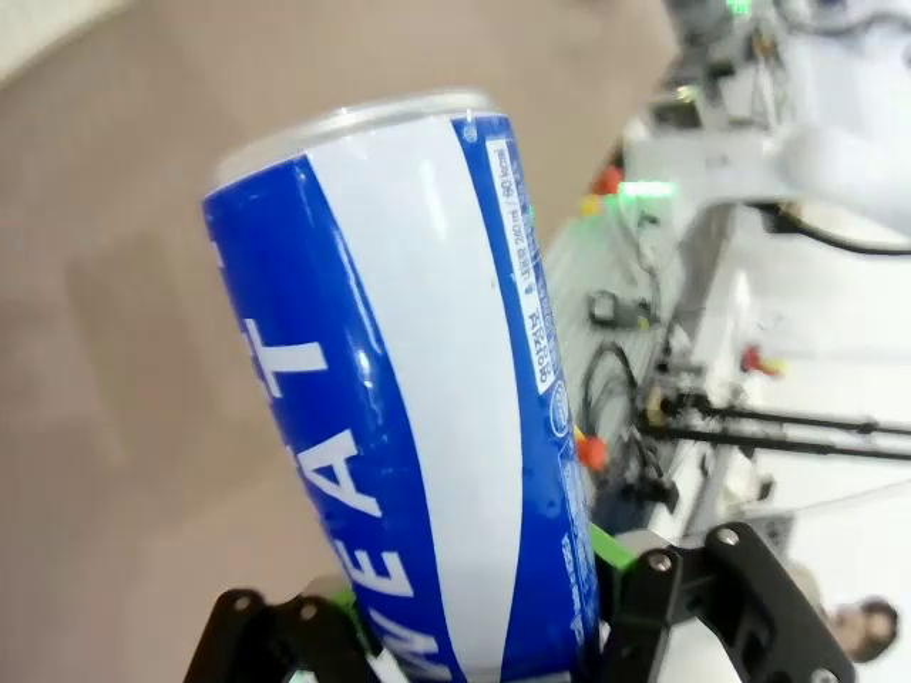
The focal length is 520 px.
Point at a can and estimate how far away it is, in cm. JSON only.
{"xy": [372, 228], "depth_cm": 7.1}
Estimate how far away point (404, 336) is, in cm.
7.6
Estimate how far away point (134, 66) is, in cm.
18.8
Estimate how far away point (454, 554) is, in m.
0.086
